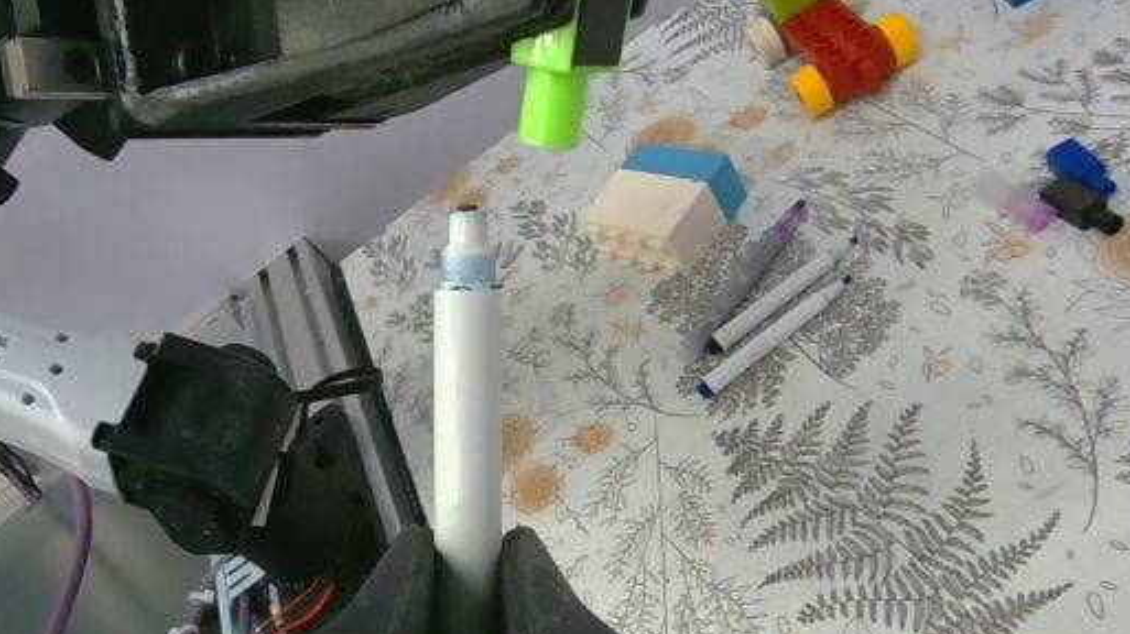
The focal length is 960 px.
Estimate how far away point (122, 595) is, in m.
0.627
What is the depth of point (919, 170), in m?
0.461
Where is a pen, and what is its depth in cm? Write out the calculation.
Pixel: (791, 219)
Edges: (681, 361), (804, 201)
Span in pixels = sqrt((804 - 681)^2 + (361 - 201)^2) = 202 px
Real span ≈ 10.5 cm
Depth = focal length * real span / span in pixels = 960 * 10.5 / 202 = 49.9 cm
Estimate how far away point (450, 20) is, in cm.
13.1
